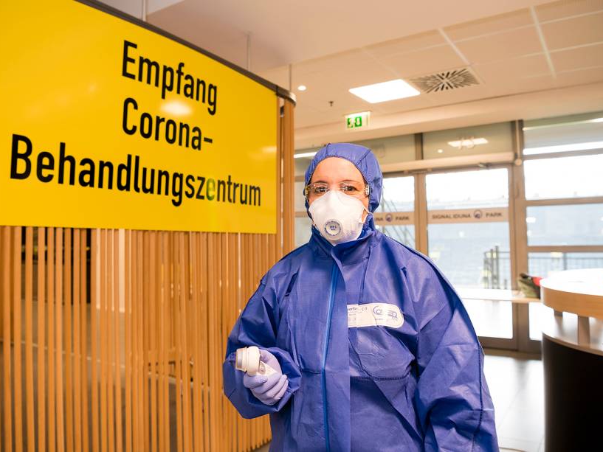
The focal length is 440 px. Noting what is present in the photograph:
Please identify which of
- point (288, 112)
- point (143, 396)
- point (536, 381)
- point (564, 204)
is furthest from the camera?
point (564, 204)

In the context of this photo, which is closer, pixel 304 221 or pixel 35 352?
pixel 35 352

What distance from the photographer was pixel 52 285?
1.89 metres

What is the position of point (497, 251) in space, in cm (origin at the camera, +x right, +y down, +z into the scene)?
(277, 37, 633)

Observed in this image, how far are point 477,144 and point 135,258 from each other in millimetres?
5495

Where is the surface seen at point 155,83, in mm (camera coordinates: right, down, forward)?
(-778, -758, 2314)

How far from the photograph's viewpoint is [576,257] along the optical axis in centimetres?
575

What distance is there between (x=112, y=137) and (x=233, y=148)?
92cm

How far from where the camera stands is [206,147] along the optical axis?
2.64 m

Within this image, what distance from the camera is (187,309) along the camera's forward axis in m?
2.57

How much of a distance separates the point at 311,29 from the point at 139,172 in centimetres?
165

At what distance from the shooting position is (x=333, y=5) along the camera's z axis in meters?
2.75

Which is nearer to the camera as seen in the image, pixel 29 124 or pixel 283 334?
pixel 283 334

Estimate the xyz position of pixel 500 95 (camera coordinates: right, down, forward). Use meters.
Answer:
(2.46, -1.62, 5.53)

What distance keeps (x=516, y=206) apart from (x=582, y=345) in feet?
13.8

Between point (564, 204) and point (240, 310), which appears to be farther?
point (564, 204)

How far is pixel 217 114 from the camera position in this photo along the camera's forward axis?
2.74m

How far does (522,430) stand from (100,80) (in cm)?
394

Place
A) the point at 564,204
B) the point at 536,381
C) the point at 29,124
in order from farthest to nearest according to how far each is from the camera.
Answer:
the point at 564,204 > the point at 536,381 > the point at 29,124

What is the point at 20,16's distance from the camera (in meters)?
1.76

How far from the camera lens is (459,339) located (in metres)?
1.17

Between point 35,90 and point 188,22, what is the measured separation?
149cm

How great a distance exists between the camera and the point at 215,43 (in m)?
3.29
